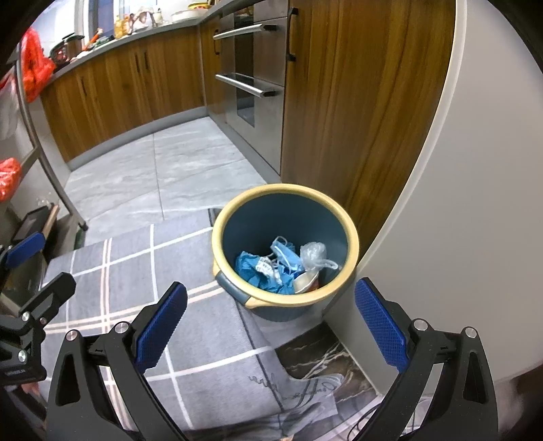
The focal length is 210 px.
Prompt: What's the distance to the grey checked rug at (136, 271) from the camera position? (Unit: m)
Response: Its depth is about 0.336m.

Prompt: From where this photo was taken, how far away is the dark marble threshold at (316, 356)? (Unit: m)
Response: Maybe 0.442m.

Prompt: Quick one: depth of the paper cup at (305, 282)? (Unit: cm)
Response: Roughly 43.2cm.

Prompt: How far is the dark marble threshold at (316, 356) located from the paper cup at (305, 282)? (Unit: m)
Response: My estimate is 0.213m.

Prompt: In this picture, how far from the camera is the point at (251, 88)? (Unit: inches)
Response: 21.5in from the camera.

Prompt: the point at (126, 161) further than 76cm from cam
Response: Yep.

